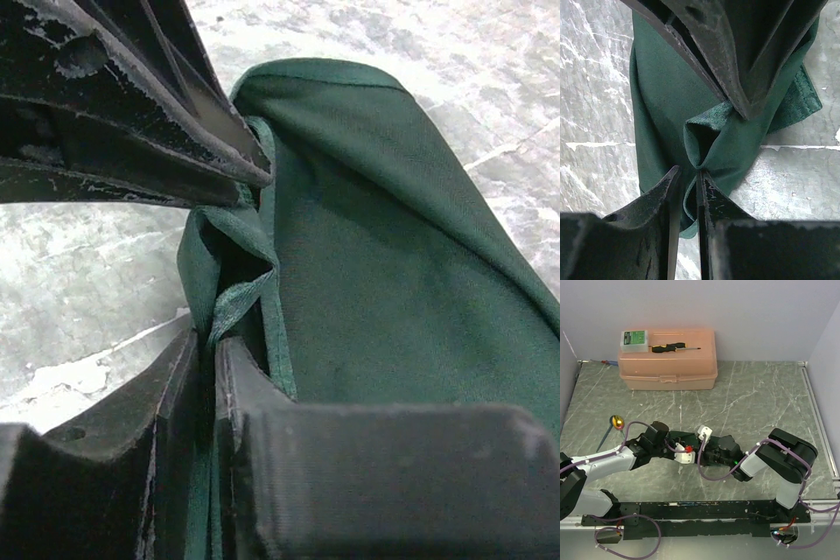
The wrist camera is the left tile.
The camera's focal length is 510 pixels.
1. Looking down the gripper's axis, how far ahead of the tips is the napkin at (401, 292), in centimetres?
I'd say 2.7 cm.
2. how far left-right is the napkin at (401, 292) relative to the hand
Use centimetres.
Maybe 6.6 cm to the right.
